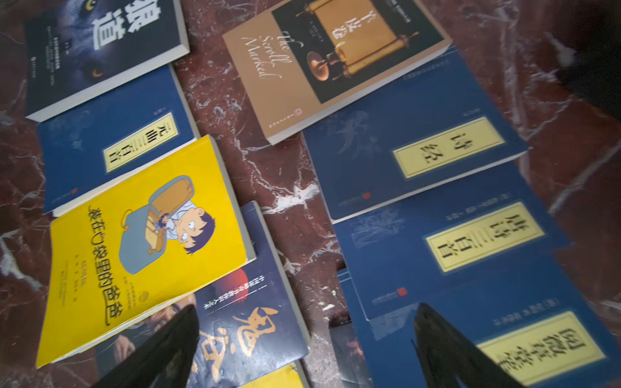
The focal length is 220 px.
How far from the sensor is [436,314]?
8.4 cm

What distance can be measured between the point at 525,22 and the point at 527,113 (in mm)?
99

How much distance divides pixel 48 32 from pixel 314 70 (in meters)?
0.360

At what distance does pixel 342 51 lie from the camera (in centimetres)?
23.5

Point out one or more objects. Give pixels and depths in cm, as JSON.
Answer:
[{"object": "navy books", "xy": [416, 147], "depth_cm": 21.4}]

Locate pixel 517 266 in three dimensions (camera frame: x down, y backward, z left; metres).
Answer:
(0.061, -0.189, -0.184)

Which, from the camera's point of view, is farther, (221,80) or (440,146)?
(221,80)

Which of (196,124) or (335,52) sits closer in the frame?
(335,52)

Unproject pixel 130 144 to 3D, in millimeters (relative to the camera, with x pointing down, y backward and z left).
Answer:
(-51, -255, 205)

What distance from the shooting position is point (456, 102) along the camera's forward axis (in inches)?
8.64

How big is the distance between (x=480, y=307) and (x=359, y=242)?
0.364 ft

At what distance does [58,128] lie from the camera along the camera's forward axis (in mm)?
272

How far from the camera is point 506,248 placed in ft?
0.630

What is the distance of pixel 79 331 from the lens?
20.3 centimetres

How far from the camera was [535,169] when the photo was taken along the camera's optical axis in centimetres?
22.2

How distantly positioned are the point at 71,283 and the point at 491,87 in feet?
1.592

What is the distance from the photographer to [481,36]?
0.244 metres

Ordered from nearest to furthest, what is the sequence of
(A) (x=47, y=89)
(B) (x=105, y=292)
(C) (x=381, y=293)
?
(C) (x=381, y=293), (B) (x=105, y=292), (A) (x=47, y=89)
